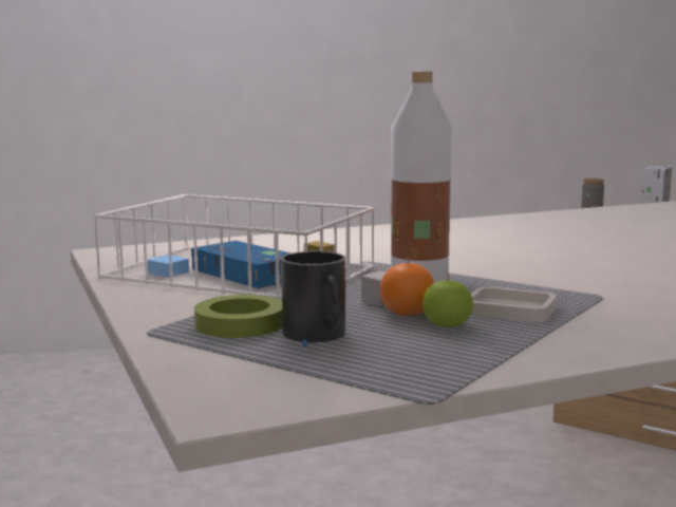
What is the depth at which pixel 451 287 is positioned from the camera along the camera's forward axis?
1.061 meters

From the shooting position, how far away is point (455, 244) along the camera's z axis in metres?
1.598

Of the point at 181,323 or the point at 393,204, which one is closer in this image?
the point at 181,323

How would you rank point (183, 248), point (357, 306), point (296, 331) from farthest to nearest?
point (183, 248)
point (357, 306)
point (296, 331)

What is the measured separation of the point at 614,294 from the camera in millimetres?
1243

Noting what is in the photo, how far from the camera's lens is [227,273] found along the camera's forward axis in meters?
1.329

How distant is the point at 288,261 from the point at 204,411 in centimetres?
28.2

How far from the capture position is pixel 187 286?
4.191 ft

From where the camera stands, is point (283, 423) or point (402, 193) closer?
point (283, 423)

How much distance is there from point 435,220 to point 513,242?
396 millimetres

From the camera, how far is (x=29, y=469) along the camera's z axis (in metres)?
2.751

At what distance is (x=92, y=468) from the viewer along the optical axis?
9.036 feet

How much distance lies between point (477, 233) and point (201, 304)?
748 mm

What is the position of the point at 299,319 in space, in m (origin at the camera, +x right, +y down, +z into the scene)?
(-0.045, 0.078, 1.026)

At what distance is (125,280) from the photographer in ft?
4.351

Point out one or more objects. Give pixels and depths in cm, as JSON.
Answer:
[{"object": "block", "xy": [163, 265], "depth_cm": 135.5}, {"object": "box", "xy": [239, 263], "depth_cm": 130.3}, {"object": "mug", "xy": [314, 296], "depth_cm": 101.6}]

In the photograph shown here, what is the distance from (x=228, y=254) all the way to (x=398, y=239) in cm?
26.6

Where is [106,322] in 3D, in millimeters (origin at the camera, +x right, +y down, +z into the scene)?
(-308, 92, 1162)
